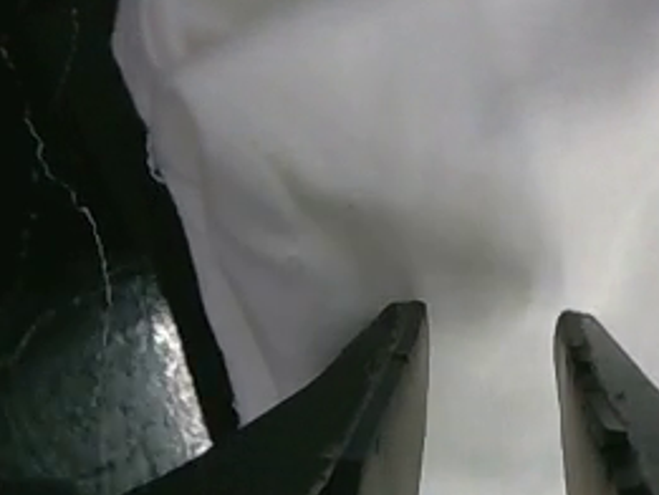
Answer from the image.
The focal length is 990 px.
As for the spot at <215, 89> and the spot at <253, 344>, the farther away is the spot at <253, 344>.
Along the camera's viewing axis, the spot at <526, 301> is 153 mm out.
The photo places the spot at <291, 178> at a depth of 140 mm.
